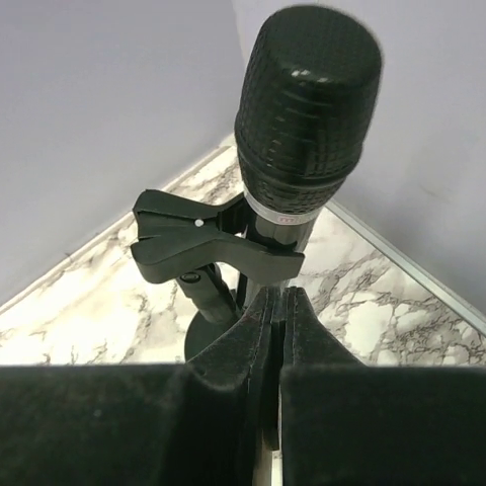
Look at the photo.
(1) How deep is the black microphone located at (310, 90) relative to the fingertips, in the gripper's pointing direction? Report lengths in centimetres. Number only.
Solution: 1.3
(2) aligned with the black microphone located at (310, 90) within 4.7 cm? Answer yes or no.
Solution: no
